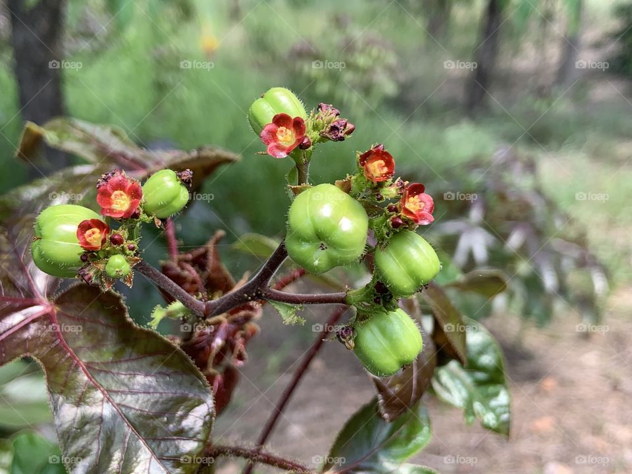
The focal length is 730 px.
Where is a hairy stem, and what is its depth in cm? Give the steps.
Position in the image: (170, 287)
Opposite edges: (137, 263), (203, 311)
Span in the image = √((203 - 137)² + (311 - 263)²) = 82 px
True span ≈ 1.2 cm
Depth = focal length × true span / span in the image = 730 × 1.2 / 82 = 10.7 cm
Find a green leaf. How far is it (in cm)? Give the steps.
Position in the image: (478, 381)
Opposite edges: (466, 320), (488, 428)
Span in the image = √((488 - 466)² + (428 - 320)²) = 110 px
True span ≈ 2.3 cm
Depth = focal length × true span / span in the image = 730 × 2.3 / 110 = 15.3 cm
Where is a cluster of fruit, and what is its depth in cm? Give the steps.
Position in the image: (351, 224)
Opposite edges: (288, 89), (416, 356)
Span in the image = √((416 - 288)² + (356 - 89)²) = 296 px
True span ≈ 3.8 cm
Depth = focal length × true span / span in the image = 730 × 3.8 / 296 = 9.4 cm
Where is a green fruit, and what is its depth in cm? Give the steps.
Position in the image: (326, 229)
Opposite edges: (311, 272), (339, 188)
Span in the image = √((339 - 311)² + (272 - 188)²) = 89 px
True span ≈ 1.1 cm
Depth = focal length × true span / span in the image = 730 × 1.1 / 89 = 9.0 cm
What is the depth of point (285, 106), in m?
0.103
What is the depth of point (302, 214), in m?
0.091
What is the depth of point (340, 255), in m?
0.093
